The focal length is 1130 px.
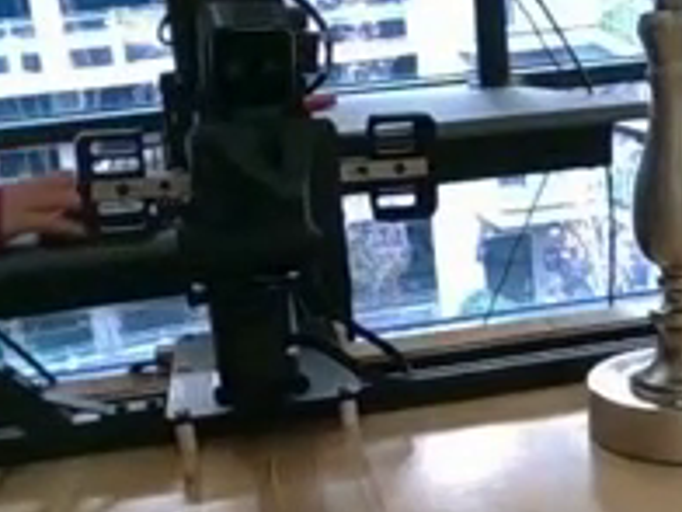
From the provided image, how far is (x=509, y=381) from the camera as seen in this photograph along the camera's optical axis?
30.77 inches

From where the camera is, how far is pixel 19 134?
3777 mm

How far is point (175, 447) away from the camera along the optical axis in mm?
748

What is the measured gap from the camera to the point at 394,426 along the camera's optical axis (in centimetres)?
73.8

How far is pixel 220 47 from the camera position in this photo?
616 mm

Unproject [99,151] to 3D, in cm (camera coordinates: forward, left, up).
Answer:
(61.9, 12.5, 5.3)

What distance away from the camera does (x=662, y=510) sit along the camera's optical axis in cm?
56.1

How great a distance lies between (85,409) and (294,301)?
157 millimetres

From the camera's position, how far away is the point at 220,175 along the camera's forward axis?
0.59 meters

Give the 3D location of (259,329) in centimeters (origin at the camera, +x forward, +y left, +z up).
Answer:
(75.0, 5.2, -4.9)

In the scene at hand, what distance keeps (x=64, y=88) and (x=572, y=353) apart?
3.23m

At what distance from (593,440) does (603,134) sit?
0.63m

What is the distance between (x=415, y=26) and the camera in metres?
3.28

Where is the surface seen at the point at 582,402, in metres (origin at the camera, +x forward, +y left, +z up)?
(0.741, -0.163, -0.098)

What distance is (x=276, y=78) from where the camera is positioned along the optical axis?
620 mm
